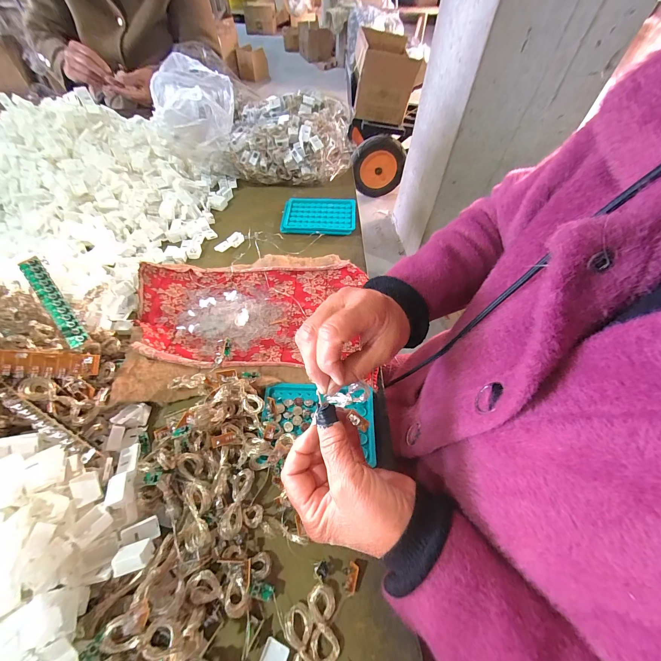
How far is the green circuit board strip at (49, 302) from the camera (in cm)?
33.8
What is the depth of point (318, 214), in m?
0.55
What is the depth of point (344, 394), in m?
0.28
